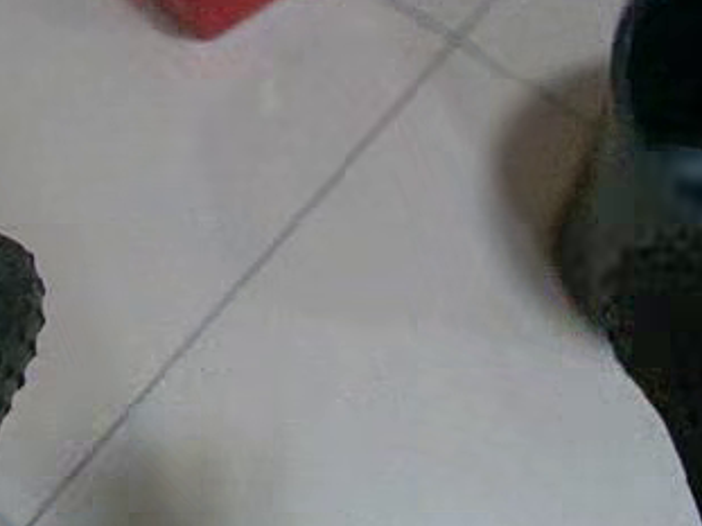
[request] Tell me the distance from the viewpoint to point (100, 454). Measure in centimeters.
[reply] 73.6 cm
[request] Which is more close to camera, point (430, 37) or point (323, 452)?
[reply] point (323, 452)
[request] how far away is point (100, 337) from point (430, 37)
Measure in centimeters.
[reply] 40.6 cm
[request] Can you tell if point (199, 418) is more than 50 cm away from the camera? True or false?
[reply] true
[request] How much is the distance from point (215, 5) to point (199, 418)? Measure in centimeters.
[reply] 36.2 cm
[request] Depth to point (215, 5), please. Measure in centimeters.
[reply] 80.5 cm
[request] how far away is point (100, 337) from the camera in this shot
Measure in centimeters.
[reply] 76.8 cm
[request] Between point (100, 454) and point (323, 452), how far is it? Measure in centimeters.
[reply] 17.9 cm
